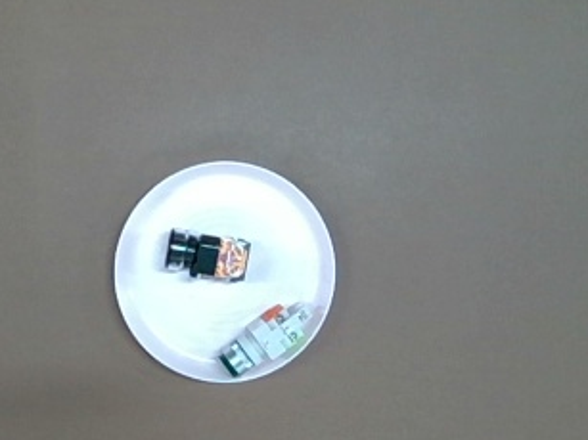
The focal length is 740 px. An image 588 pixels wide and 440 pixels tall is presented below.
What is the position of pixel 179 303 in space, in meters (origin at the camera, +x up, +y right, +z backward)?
(-0.071, -0.098, -0.621)

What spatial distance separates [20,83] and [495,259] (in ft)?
1.42

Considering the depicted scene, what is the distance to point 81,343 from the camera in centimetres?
60.9

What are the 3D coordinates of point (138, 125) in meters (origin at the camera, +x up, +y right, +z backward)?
(0.080, -0.131, -0.624)

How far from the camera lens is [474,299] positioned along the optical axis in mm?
668

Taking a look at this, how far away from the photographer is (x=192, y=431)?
2.040 ft

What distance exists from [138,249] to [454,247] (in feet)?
0.89

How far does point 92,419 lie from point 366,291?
0.26 meters

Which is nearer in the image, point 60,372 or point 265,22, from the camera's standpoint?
point 60,372

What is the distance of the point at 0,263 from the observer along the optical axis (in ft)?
1.97

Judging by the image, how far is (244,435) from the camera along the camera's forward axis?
2.065 ft

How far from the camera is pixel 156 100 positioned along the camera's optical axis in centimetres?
62.7

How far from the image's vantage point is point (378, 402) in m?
0.65

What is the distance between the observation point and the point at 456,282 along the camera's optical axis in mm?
665

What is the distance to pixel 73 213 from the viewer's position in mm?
612

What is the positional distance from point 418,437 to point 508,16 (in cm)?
36.8

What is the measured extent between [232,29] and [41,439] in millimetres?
385

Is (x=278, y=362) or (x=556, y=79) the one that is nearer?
(x=278, y=362)

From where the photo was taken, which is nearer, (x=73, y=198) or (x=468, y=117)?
(x=73, y=198)

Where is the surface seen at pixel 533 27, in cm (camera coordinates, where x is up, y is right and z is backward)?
(16.1, 19.8, -68.4)

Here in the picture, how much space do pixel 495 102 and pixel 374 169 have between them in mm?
117
